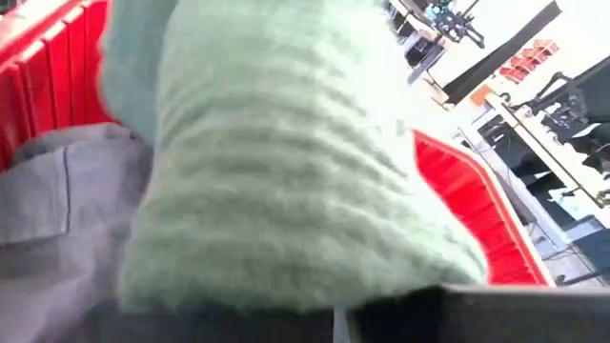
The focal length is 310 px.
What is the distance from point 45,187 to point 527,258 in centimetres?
49.7

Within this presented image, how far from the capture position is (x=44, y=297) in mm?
169

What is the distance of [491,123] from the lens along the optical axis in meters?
2.62

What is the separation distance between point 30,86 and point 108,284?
0.15m

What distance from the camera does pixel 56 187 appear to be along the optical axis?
7.82 inches

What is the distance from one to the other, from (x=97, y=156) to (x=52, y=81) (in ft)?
0.26

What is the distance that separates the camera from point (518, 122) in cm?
243.4

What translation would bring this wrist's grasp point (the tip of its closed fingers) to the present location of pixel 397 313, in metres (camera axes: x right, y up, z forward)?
(0.006, -0.006, -0.055)

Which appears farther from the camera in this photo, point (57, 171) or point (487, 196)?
point (487, 196)

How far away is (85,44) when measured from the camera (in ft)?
0.88

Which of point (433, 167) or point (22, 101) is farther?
point (433, 167)

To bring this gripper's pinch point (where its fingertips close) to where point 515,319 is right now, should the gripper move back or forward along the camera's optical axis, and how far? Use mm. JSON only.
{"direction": "back", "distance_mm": 74}

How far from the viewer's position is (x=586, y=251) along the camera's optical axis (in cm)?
255.4

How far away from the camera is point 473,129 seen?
271.3 centimetres

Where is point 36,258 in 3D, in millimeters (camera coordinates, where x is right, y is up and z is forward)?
(-158, -51, 182)

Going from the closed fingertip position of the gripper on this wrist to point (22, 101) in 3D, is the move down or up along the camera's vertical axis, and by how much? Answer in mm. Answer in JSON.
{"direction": "up", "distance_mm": 67}

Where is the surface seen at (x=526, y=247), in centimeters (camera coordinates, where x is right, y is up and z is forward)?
(28.5, -9.6, 39.3)

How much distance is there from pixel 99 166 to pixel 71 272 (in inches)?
2.83

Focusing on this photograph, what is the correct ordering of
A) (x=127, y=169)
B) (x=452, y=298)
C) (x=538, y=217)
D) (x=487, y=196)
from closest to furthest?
(x=452, y=298) < (x=127, y=169) < (x=487, y=196) < (x=538, y=217)

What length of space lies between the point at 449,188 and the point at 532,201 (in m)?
2.53

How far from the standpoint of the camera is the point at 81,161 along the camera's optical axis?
21.0 centimetres

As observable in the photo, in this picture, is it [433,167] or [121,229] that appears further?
[433,167]

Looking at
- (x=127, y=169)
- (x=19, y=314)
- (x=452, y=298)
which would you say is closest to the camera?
(x=452, y=298)

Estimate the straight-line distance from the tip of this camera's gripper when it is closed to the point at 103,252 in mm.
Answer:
163

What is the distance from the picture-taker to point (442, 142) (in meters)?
0.48

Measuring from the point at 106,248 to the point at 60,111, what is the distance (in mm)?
141

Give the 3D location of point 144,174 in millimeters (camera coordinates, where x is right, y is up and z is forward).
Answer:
(-120, -2, 232)
